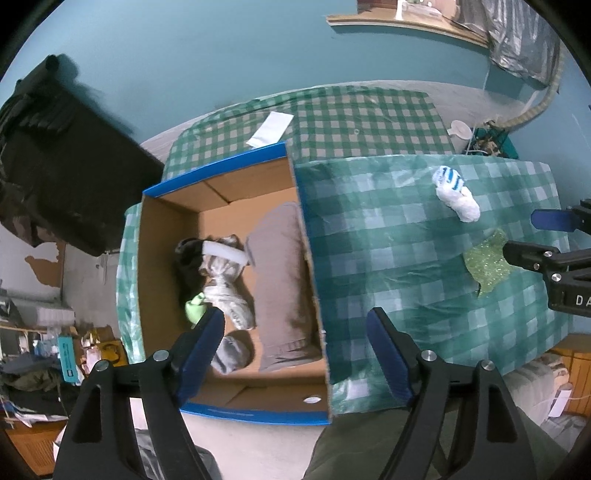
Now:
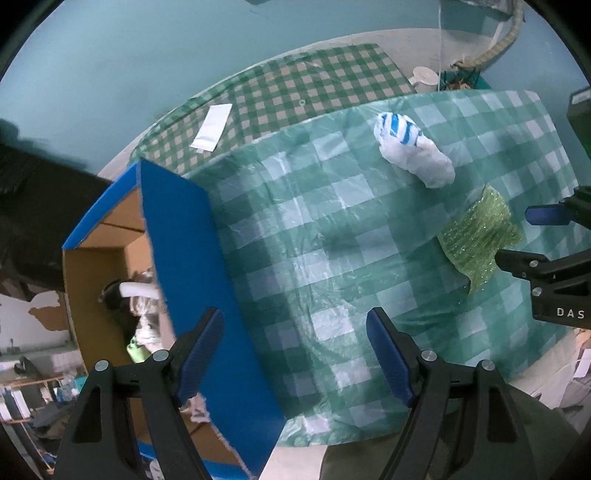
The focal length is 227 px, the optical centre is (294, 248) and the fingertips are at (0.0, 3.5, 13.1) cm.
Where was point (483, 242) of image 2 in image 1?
[491, 263]
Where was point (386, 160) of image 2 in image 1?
[438, 197]
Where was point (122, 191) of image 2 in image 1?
[250, 161]
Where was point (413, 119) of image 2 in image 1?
[459, 174]
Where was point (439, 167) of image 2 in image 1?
[471, 209]
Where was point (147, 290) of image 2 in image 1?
[229, 252]
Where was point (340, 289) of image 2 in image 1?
[398, 277]
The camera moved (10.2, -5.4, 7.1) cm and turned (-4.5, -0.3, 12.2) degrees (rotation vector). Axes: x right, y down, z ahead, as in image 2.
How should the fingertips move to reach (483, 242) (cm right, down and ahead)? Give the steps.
In image 1: (491, 263)
Lens distortion: too large to triangulate
Estimated depth: about 17.3 cm
Right of the camera: about 19.5 cm
Down from the camera: about -0.6 cm
Offset = (right, down, depth) - fingertips = (19.5, -0.6, 17.3) - (0.0, 3.5, 13.1) = (19.5, -4.1, 4.2) cm
Is that point where the fingertips would close? no
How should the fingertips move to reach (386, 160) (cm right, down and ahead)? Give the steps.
In image 1: (438, 197)
Lens distortion: too large to triangulate
Estimated depth: about 21.6 cm
Right of the camera: about 10.0 cm
Down from the camera: about -9.5 cm
Offset = (right, down, depth) - fingertips = (10.0, -9.5, 21.6) - (0.0, 3.5, 13.1) = (10.0, -13.0, 8.5) cm
Is that point where the fingertips would close? no
